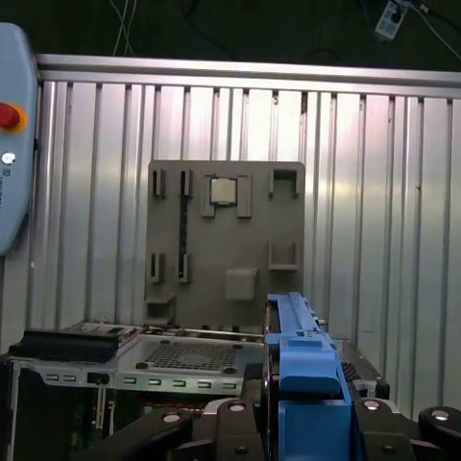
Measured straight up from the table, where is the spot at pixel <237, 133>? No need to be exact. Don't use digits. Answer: zero centimetres
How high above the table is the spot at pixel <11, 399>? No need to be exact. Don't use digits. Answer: seventeen centimetres
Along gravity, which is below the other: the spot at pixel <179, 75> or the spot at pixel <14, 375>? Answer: the spot at pixel <179, 75>
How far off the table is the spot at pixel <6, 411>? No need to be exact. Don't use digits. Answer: seventeen centimetres
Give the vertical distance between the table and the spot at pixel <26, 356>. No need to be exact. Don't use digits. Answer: sixteen centimetres
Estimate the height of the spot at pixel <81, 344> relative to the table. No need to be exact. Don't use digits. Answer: fifteen centimetres
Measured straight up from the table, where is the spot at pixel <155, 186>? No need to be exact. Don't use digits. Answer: three centimetres
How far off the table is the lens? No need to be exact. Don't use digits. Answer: fifty-two centimetres
